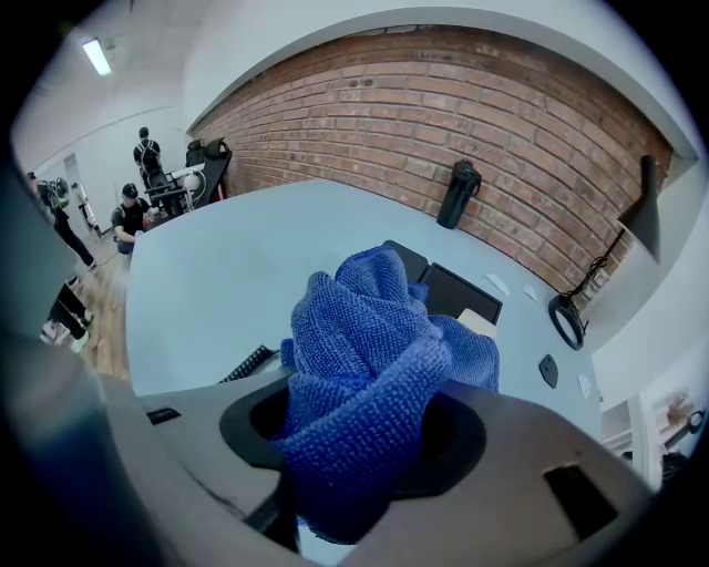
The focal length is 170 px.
Give me the depth of the spot at 236,312.
1) 23 inches
2) 4 inches
3) 7 inches
4) 13 inches
3
In terms of distance from the camera, by what margin does the spot at 458,158 exceed the spot at 461,294?
1) 44 inches
2) 22 inches
3) 11 inches
3
Could you estimate how far the spot at 318,126 is from the camera?
1) 17 inches
2) 12 inches
3) 25 inches
3
What is the distance between the camera and the spot at 270,140?
1) 22 inches
2) 33 inches
2
How far apart, point to point, are the spot at 318,126 and the spot at 481,156?
1) 66 inches
2) 28 inches
3) 43 inches
2
The spot at 481,156 is how far from the camera?
1) 9 inches
2) 14 inches
2
Are the camera and the spot at 408,361 separated by more than 5.7 inches?
1) No
2) Yes
1
how far apart the spot at 270,140 and the spot at 461,294
1) 29 inches
2) 16 inches
3) 53 inches
3
